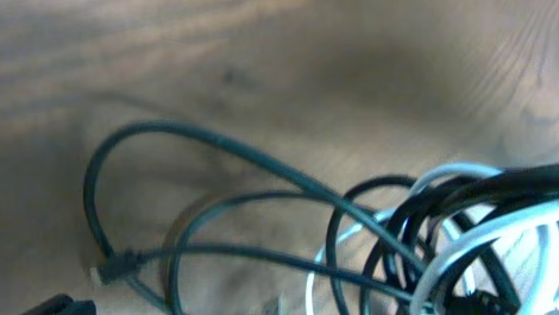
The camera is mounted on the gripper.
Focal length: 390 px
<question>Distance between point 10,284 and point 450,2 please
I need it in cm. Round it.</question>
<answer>42cm</answer>
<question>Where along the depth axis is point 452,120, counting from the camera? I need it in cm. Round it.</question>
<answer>33cm</answer>
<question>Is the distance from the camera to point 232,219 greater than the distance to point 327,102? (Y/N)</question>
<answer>N</answer>
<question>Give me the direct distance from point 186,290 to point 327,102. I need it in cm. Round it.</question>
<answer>16cm</answer>
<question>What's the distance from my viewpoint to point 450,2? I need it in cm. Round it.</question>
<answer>39cm</answer>
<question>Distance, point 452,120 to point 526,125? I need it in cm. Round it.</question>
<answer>10cm</answer>
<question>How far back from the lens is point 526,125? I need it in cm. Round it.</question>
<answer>38cm</answer>
